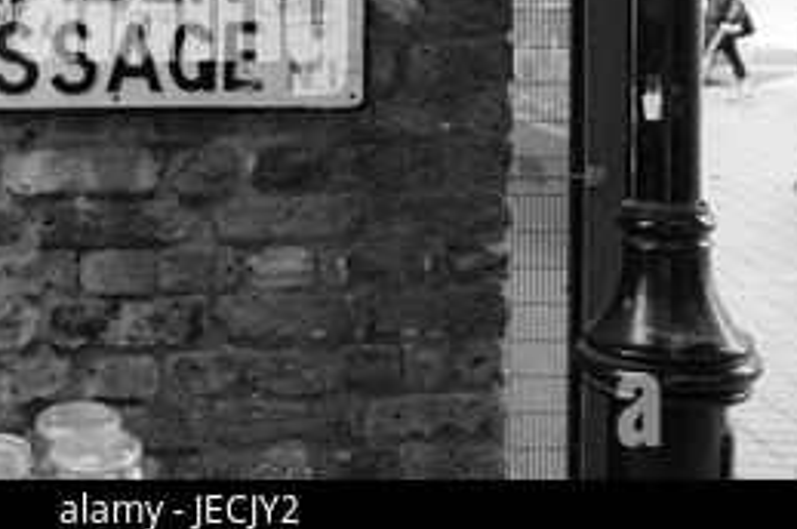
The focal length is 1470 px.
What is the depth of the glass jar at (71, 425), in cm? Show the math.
Edges: (34, 459), (119, 412)
Real size ~ 19.6 cm
Size in pixels = sqrt((119 - 34)**2 + (459 - 412)**2) = 97 px
Depth = focal length * real size / size in pixels = 1470 * 19.6 / 97 = 297.0 cm
